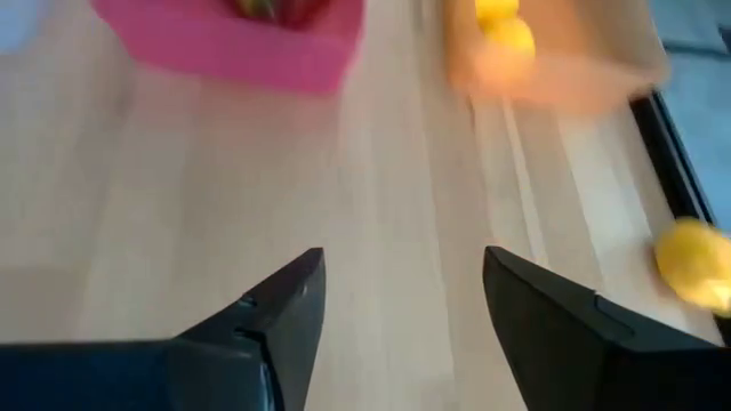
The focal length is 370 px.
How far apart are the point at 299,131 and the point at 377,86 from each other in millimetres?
87

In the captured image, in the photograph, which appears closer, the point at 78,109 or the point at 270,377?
the point at 270,377

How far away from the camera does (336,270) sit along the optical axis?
26.0cm

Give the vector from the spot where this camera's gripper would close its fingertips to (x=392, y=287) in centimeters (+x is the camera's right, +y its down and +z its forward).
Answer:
(0.9, 3.9, 15.4)

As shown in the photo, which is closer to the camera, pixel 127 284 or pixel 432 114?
pixel 127 284

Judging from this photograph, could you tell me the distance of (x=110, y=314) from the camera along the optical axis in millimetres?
220

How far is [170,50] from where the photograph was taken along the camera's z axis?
27.5 centimetres

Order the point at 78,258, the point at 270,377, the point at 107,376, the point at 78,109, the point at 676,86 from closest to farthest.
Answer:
the point at 107,376 < the point at 270,377 < the point at 78,258 < the point at 78,109 < the point at 676,86

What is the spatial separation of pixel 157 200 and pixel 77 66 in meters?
0.130

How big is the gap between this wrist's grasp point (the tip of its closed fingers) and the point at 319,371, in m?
0.155

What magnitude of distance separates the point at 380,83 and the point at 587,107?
0.206m

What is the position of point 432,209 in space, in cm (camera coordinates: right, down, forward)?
(5.3, 0.3, 29.5)

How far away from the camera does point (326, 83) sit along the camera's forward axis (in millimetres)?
305

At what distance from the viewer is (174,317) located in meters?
0.227

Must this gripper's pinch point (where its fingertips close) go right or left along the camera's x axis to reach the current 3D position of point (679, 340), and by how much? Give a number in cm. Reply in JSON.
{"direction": "right", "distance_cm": 3.9}

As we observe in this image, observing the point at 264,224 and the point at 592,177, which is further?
the point at 592,177

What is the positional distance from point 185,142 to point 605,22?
43.9cm

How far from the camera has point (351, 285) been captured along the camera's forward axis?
25.8 centimetres

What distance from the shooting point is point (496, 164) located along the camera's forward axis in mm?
326

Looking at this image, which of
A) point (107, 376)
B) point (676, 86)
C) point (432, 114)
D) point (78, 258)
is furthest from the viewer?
point (676, 86)

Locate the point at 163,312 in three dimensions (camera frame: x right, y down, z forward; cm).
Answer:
(-12.4, 6.6, 22.7)

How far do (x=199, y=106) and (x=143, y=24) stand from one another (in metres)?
0.063

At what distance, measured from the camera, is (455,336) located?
25.9 cm

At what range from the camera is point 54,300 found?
8.56 inches

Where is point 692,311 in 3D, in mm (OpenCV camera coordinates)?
(274, 89, 309)

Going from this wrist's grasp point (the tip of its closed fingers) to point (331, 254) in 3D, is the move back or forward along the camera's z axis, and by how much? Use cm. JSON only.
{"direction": "forward", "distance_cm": 15.5}

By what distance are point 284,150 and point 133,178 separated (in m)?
0.106
